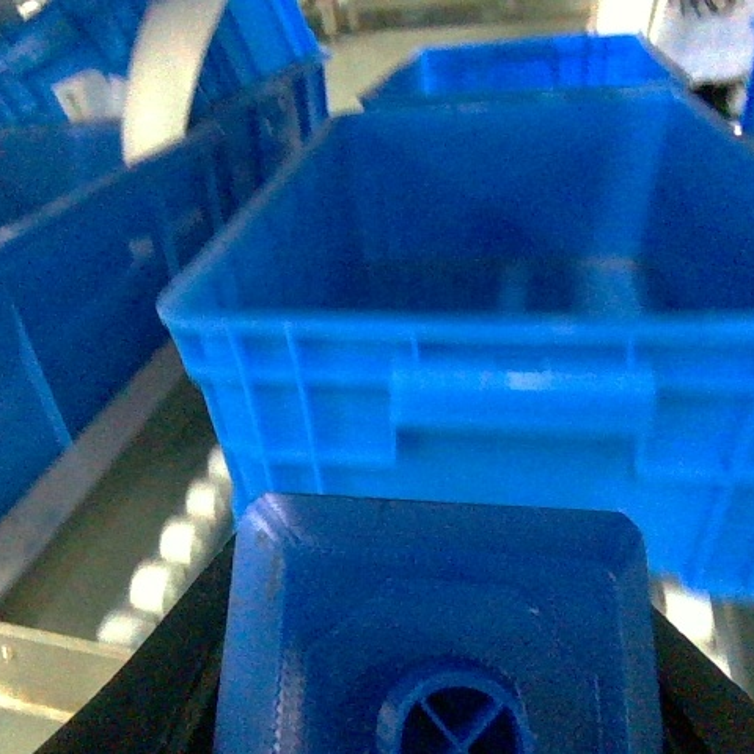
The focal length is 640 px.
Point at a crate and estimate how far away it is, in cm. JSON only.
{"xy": [574, 62], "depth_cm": 90.8}
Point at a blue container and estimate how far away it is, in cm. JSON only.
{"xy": [406, 627], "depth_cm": 6.1}
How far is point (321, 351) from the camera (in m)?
0.27
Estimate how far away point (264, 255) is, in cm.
40.0
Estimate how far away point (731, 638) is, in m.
0.32
